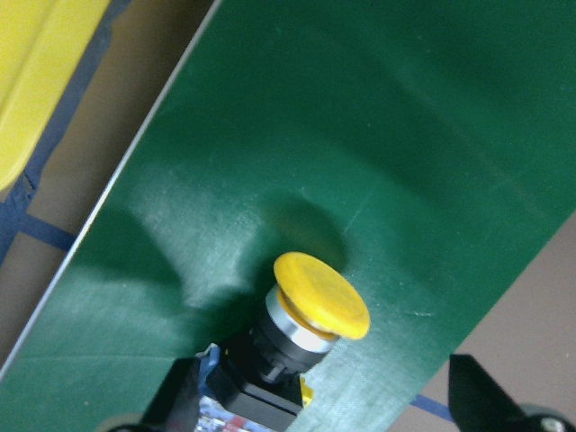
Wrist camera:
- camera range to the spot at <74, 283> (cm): 14
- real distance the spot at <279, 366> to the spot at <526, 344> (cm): 22
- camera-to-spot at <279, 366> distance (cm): 14
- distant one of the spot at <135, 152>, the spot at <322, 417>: spot at <322, 417>
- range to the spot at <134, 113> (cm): 19
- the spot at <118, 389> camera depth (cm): 16
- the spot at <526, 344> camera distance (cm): 29
